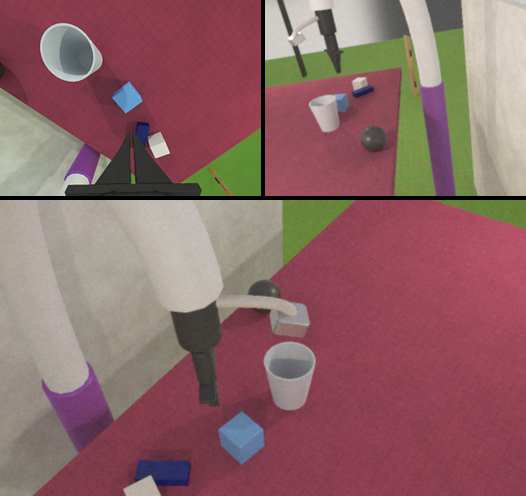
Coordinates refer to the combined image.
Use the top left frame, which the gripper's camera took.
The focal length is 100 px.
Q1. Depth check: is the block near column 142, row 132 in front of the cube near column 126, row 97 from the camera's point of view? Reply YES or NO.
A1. NO

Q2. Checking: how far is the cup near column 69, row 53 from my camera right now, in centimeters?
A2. About 20.6 cm

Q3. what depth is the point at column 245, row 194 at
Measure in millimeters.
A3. About 1571 mm

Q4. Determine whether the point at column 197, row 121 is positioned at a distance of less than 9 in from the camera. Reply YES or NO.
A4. NO

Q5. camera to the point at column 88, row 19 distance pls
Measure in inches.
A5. About 8.7 in

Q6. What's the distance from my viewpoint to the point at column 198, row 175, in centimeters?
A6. About 143.5 cm

